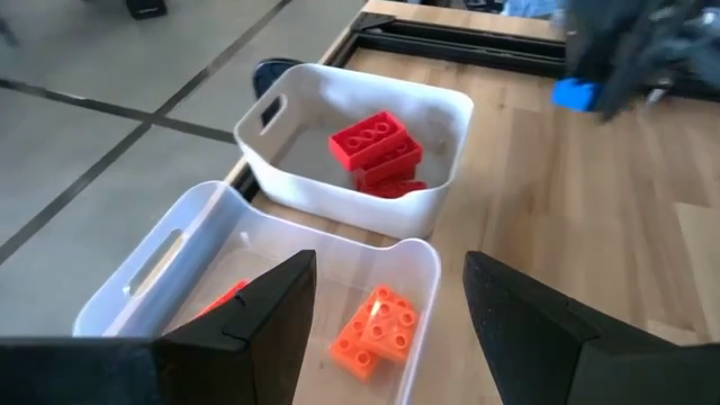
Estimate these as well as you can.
The forward distance from the fingertips along the approach axis to the orange block located at (388,333) is 10.9cm.
The white bin located at (329,96) lies roughly 33.7cm from the fingertips.
The forward offset of the red block located at (374,136) from the gripper's fingertips along the approach axis is 23.7cm.
In the gripper's camera frame, the direction toward the orange block located at (388,333) is down.
